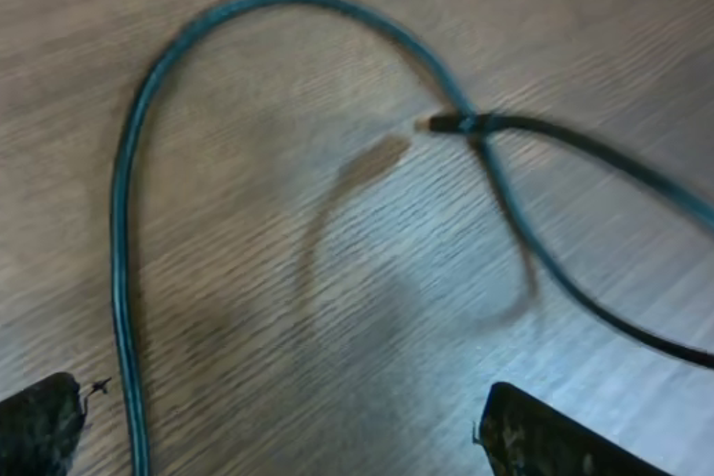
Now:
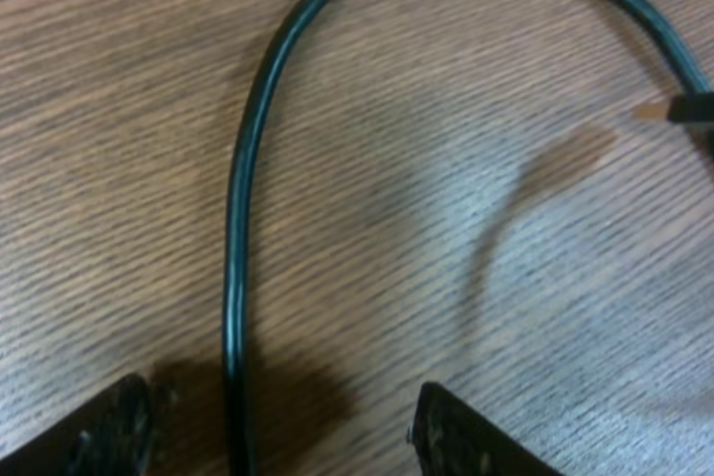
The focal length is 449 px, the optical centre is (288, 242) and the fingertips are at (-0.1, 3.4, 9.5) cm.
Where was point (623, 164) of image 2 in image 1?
[417, 163]
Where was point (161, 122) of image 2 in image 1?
[55, 148]
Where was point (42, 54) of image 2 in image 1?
out of view
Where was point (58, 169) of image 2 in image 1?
out of view
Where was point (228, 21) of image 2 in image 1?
[104, 69]
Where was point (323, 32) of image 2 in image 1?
[181, 73]
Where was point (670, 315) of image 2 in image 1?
[454, 269]
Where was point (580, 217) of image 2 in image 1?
[387, 203]
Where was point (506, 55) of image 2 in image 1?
[326, 86]
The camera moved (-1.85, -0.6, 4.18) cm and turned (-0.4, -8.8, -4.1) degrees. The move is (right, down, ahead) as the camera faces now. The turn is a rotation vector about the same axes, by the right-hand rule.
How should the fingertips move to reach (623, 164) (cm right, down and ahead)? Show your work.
In image 1: (417, 163)
Lens distortion: small
Without the rotation = (417, 163) rotated by (0.4, 8.8, 4.1) degrees = (502, 167)
Disparity in x = 502 - 623 = -121 px
Pixels from centre = 502 - 288 = 214 px
Depth = (focal length * move right - pixels from centre * move ahead) / disparity = (449 * (-1.85) - 214 * 4.18) / (-121) = (-830.65 - 894.52) / (-121) = -1725.17 / (-121) = 14.3 cm
Right of the camera = (x - centre x) * depth / focal length = (623 - 288) * 14.3 / 449 = 10.7 cm
Down from the camera = (y - centre y) * depth / focal length = (164 - 242) * 14.3 / 449 = -2.5 cm
Offset = (right, down, depth) - fingertips = (10.7, -2.5, 14.3) - (-0.1, 3.4, 9.5) = (10.8, -5.9, 4.8) cm
Between the fingers? no
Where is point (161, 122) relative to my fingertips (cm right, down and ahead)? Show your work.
In image 1: (55, 148)
Lens distortion: small, but the shift is too small to rely on once the turn is undone
Depth by eye: about 11.0 cm
Right of the camera = (x - centre x) * depth / focal length = (161 - 288) * 11.0 / 449 = -3.1 cm
Down from the camera = (y - centre y) * depth / focal length = (122 - 242) * 11.0 / 449 = -2.9 cm
Offset = (right, down, depth) - fingertips = (-3.1, -2.9, 11.0) - (-0.1, 3.4, 9.5) = (-3.0, -6.3, 1.5) cm
Between the fingers? no
